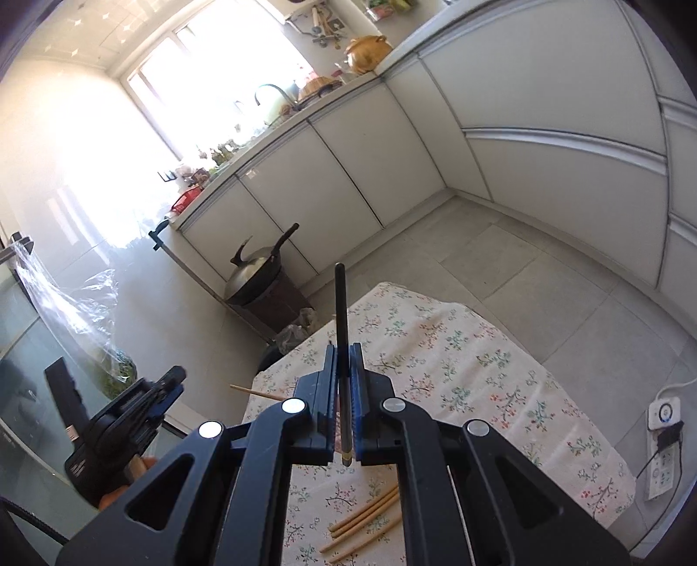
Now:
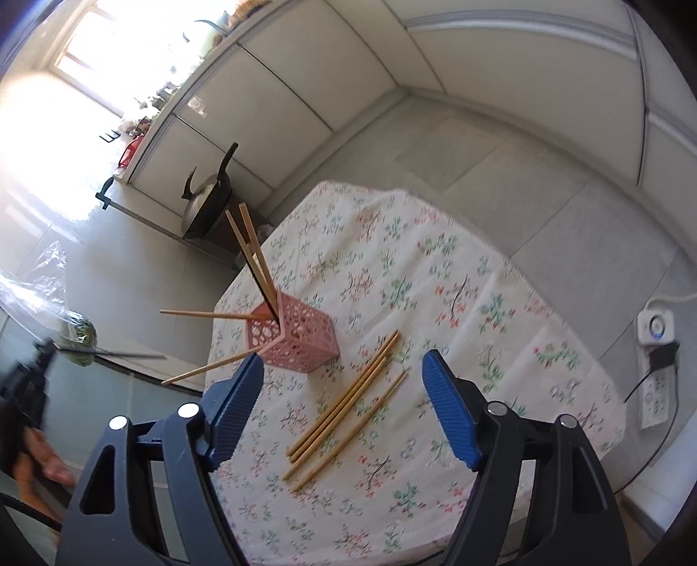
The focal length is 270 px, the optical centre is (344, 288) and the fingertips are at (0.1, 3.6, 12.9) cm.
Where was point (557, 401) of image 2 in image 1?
[583, 480]
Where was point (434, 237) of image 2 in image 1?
[492, 352]
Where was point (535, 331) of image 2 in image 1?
[568, 429]
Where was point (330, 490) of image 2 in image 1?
[372, 563]
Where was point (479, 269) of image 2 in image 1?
[528, 381]
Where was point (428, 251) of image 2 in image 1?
[486, 364]
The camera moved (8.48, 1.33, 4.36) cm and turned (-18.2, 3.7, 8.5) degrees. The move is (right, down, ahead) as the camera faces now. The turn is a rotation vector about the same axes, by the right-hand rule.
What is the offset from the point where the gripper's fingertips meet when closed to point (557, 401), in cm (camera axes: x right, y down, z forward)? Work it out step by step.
Same point in image 1: (583, 480)
Lens distortion: too large to triangulate
Depth by eye: about 16.9 cm
Right of the camera: about 19.3 cm
Down from the camera: about 10.3 cm
From the fingertips = (right, down, depth) - fingertips = (19.3, 10.3, 16.9) - (0.1, 3.6, 12.9) = (19.2, 6.7, 4.0) cm
Would closing now pinch that exact spot? no
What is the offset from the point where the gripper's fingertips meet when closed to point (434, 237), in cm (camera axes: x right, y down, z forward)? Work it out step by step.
Same point in image 1: (492, 352)
Lens distortion: too large to triangulate
Depth by eye: about 33.2 cm
Right of the camera: about 11.8 cm
Down from the camera: about -6.6 cm
From the fingertips = (right, down, depth) - fingertips = (11.8, -6.6, 33.2) - (0.1, 3.6, 12.9) = (11.7, -10.2, 20.3) cm
Would closing now pinch that exact spot? no
